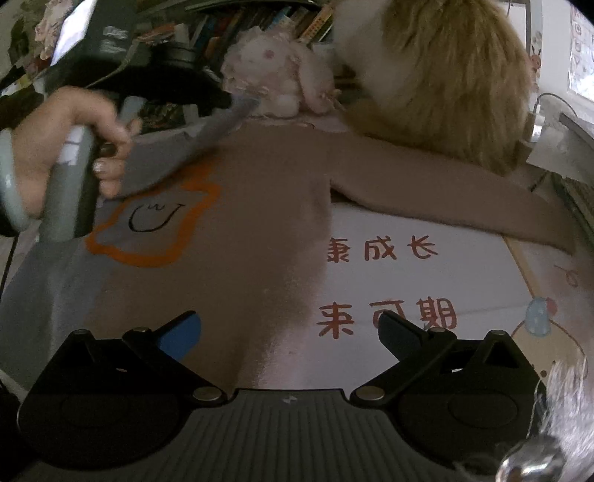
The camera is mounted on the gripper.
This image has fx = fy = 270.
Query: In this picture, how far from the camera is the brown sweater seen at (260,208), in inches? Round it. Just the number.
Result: 10
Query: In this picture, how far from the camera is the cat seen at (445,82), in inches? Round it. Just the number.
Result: 9
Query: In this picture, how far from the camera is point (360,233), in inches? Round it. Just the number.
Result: 9
